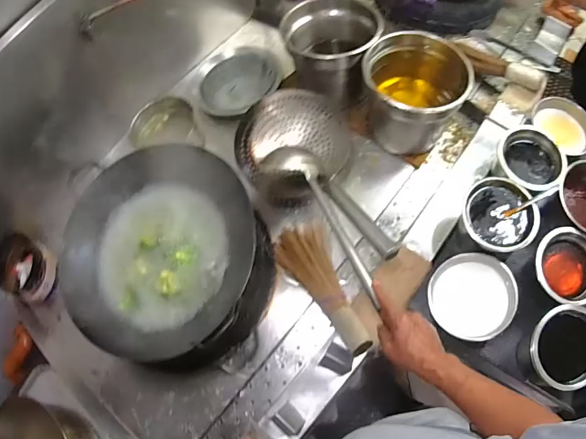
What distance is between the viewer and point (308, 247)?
840 millimetres

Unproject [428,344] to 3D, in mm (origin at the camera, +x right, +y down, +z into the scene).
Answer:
(198, 189, 582)

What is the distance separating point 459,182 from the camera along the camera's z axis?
92.5cm

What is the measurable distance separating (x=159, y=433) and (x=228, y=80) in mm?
876

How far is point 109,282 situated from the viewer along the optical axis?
31.11 inches

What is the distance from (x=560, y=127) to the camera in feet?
2.67

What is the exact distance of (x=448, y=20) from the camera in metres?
1.06

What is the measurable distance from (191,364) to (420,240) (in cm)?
55.2

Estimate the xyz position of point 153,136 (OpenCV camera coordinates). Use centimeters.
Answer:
(-36.2, -20.7, 101.1)

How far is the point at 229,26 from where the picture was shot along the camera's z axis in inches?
45.38

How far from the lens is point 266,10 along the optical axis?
1.19 m

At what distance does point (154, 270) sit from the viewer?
2.643 ft

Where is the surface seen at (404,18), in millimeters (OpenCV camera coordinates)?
(308, -576, 1064)

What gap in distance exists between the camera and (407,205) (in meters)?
0.90
